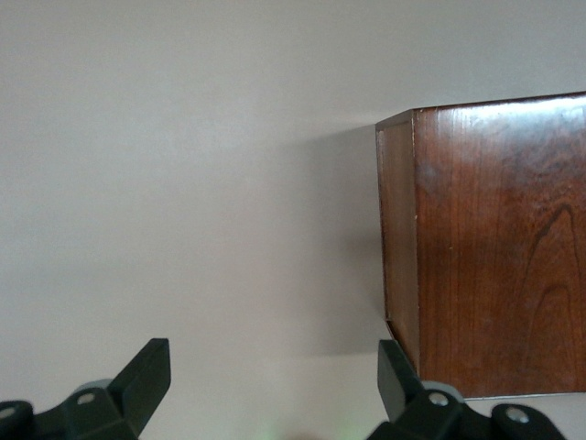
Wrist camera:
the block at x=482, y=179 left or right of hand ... right
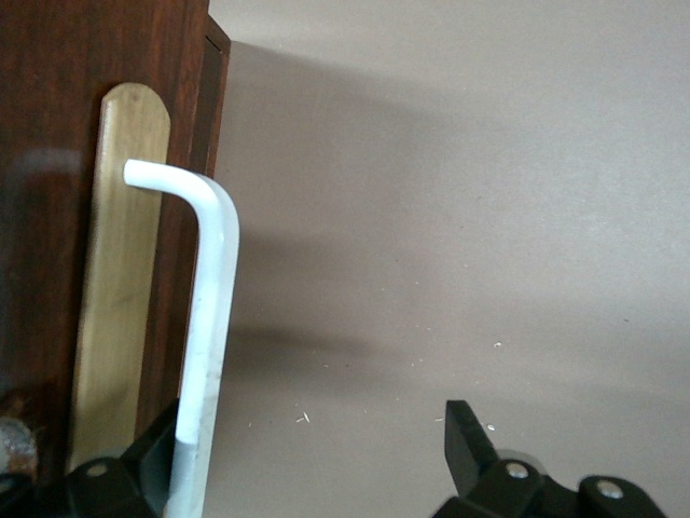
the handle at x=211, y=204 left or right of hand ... left
